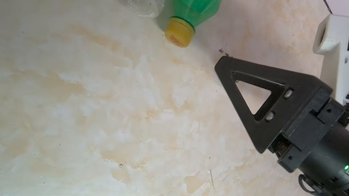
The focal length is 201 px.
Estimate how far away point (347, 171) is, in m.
0.170
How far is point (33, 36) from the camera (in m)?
0.172
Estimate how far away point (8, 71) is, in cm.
16.4
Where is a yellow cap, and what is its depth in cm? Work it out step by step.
Position in the image: (180, 33)
Edges: (167, 26), (191, 38)
Size in pixels = sqrt((191 - 167)^2 + (38 - 26)^2) = 27 px
Actual size: about 2.8 cm
Depth = focal length * actual size / size in pixels = 201 * 2.8 / 27 = 20.8 cm
